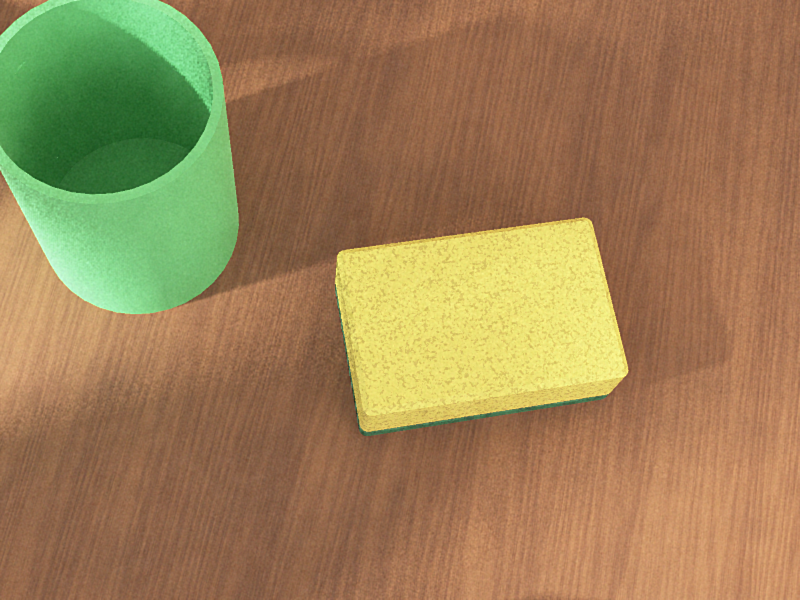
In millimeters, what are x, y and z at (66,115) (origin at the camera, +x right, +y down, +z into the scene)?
(-116, -64, 419)

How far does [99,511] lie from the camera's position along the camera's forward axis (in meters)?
0.411

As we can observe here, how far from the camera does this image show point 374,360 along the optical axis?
40.3cm

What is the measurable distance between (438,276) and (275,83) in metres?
0.114

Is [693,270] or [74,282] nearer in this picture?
[74,282]

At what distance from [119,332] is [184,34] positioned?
0.385 ft

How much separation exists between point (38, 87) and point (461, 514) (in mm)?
202

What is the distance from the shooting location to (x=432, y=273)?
415 mm

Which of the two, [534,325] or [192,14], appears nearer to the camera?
[534,325]

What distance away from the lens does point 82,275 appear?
406mm

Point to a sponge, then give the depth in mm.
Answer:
(477,325), 410 mm

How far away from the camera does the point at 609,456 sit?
1.415ft

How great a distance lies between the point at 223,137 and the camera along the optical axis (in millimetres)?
371

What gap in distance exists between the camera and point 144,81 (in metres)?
0.415

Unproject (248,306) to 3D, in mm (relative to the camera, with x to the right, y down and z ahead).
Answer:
(-55, 2, 440)

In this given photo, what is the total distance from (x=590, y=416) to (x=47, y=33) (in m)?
0.226

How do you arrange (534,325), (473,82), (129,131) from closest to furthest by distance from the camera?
1. (534,325)
2. (129,131)
3. (473,82)

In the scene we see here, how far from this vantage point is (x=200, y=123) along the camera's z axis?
0.423m
